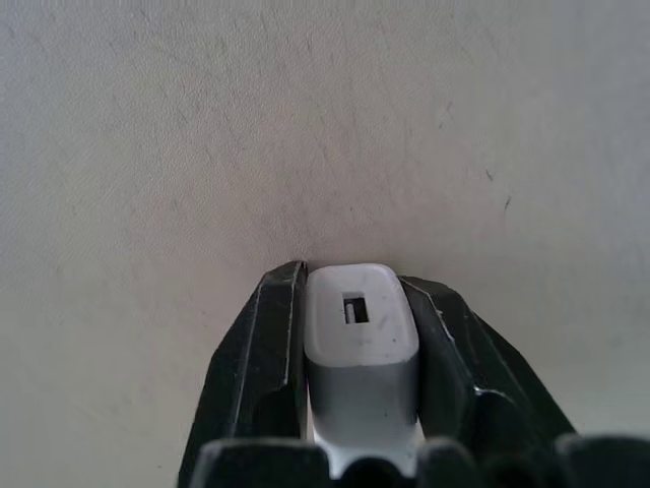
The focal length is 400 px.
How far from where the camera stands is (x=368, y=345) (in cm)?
7.7

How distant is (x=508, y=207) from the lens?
0.098 m

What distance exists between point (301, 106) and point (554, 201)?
0.215 feet

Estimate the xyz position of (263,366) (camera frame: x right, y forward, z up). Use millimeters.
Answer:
(-9, 62, -19)

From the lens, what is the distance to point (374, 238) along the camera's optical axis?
101mm

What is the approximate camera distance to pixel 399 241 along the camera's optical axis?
3.98 inches

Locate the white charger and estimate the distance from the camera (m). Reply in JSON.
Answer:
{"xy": [358, 337], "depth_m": 0.078}

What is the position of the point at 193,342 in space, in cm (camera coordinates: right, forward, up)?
(-3.7, 11.6, -2.9)

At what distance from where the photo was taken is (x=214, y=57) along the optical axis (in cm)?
8.3

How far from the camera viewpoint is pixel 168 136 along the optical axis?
0.089 metres

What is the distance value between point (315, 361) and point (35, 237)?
7.9cm

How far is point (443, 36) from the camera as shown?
3.23 inches

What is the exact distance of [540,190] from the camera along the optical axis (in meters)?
0.096

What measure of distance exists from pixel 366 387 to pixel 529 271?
59 mm
